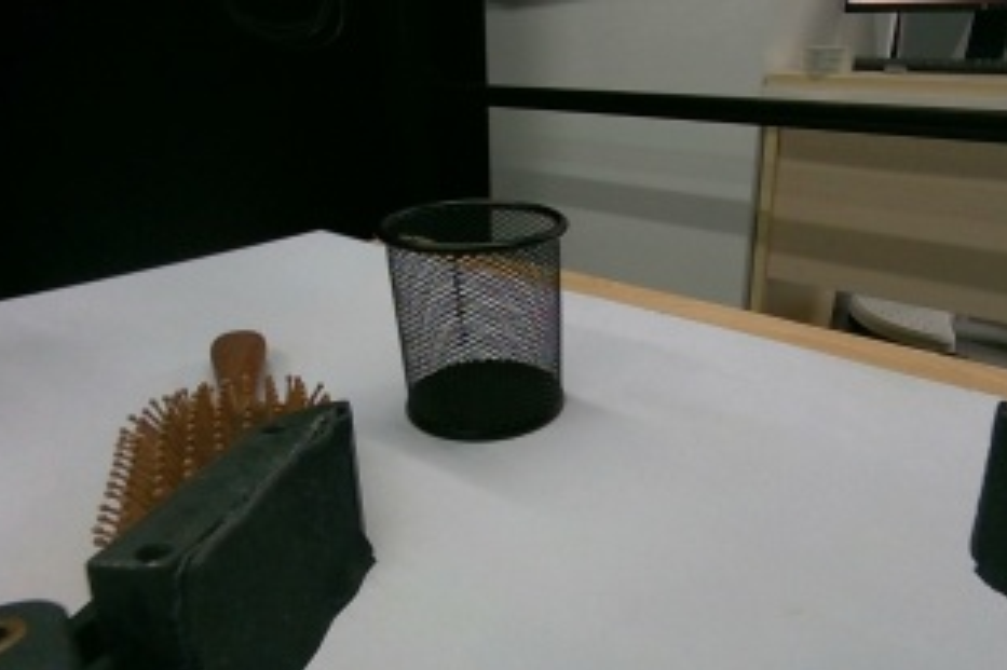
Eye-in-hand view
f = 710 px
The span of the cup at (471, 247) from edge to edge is 7.5cm.
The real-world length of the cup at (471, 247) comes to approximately 12.6cm.
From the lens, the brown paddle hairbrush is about 30.5cm away.
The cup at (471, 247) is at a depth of 30.2cm.
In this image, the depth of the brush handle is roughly 40.0cm.
